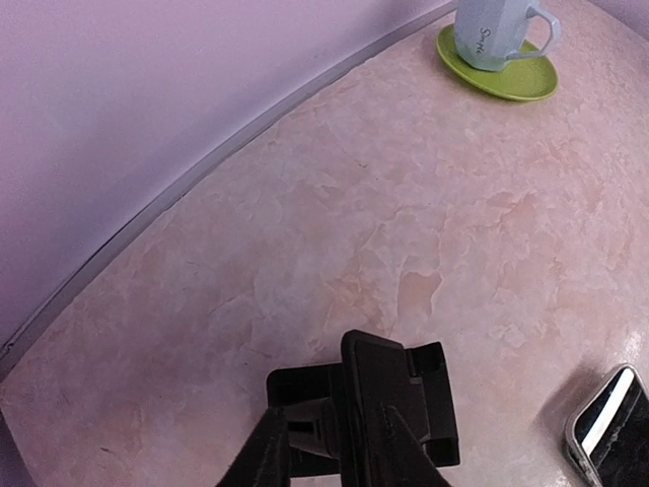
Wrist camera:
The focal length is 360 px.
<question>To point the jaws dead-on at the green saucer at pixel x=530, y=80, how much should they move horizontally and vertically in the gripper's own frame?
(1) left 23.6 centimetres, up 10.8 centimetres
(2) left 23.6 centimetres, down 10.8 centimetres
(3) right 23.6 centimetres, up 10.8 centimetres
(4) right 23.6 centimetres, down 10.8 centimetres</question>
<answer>3</answer>
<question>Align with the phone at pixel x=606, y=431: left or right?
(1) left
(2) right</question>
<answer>2</answer>
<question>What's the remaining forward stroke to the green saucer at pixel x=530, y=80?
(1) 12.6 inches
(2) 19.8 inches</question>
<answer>1</answer>
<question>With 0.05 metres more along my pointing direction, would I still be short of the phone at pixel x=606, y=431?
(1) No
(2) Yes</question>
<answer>1</answer>
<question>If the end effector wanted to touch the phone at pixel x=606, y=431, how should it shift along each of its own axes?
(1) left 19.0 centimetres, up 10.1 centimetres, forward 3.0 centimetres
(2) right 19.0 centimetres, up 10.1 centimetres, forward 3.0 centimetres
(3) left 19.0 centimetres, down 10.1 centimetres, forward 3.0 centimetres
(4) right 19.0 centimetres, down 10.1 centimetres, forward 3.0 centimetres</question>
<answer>4</answer>
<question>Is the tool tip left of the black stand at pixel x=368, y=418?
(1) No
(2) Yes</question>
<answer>2</answer>
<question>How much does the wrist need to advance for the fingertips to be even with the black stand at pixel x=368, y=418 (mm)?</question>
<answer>6 millimetres.</answer>
